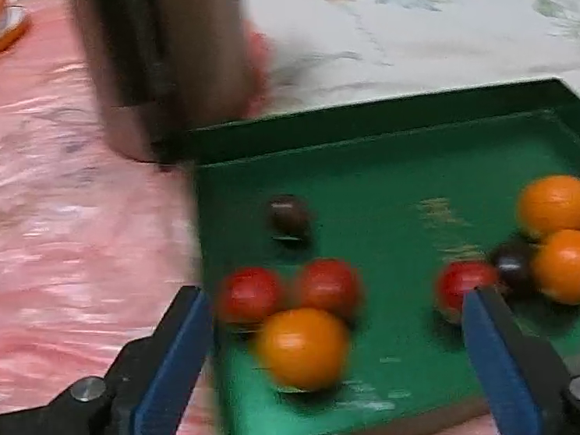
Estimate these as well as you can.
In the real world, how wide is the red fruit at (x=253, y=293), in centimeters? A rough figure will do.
3 cm
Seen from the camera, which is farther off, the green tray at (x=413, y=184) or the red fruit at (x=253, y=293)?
The green tray
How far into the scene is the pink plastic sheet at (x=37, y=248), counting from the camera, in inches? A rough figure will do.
11 in
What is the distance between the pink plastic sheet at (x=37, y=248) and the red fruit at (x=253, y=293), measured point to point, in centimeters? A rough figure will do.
17 cm
